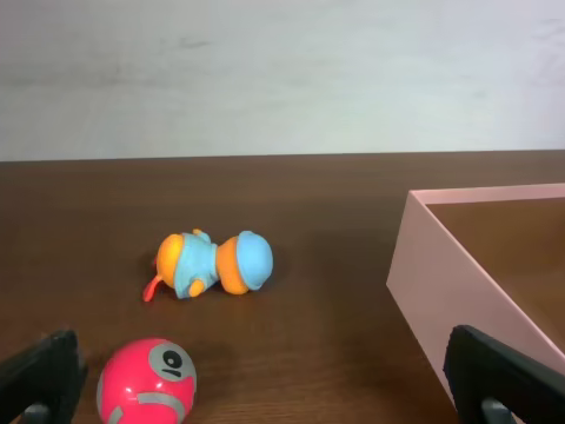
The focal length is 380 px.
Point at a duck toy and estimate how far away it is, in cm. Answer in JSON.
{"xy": [194, 263], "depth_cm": 33.4}
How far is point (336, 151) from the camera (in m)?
0.643
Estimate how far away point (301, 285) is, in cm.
36.4
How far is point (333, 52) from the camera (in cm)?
56.2
